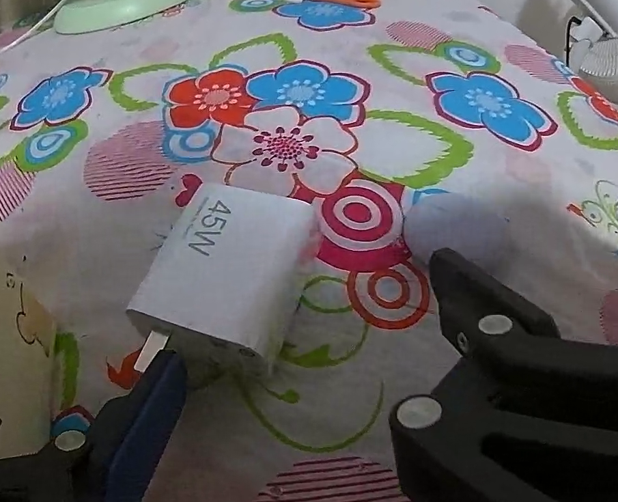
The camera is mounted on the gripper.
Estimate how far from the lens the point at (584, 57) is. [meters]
Roughly 0.522 meters from the viewpoint.
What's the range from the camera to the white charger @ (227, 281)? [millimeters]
Depth: 122 millimeters.
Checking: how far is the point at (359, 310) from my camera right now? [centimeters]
Estimated at 14.5 centimeters.
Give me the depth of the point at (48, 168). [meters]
Somewhere near 0.195 meters.
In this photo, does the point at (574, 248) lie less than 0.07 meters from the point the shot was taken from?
No.
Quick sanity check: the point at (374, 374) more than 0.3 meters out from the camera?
No.
